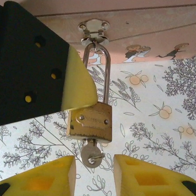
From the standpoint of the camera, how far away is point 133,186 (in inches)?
2.41

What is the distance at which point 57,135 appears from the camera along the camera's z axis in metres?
0.181

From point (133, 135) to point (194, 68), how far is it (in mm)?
105

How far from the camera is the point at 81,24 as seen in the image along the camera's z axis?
0.130 metres

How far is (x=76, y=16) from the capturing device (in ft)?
0.400

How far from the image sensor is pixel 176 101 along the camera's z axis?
0.623ft

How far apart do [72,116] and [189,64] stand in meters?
0.160

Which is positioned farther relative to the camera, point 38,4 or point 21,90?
point 38,4

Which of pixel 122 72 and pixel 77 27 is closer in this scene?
pixel 77 27

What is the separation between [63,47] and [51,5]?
4.6cm

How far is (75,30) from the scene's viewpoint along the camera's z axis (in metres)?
0.136

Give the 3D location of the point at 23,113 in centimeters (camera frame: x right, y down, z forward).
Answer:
(-3.2, 0.7, 7.3)

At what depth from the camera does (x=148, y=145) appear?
178mm

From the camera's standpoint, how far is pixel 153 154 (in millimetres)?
177

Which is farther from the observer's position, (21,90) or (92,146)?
(92,146)

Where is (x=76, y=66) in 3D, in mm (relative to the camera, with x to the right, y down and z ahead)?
(-12, -17, 95)
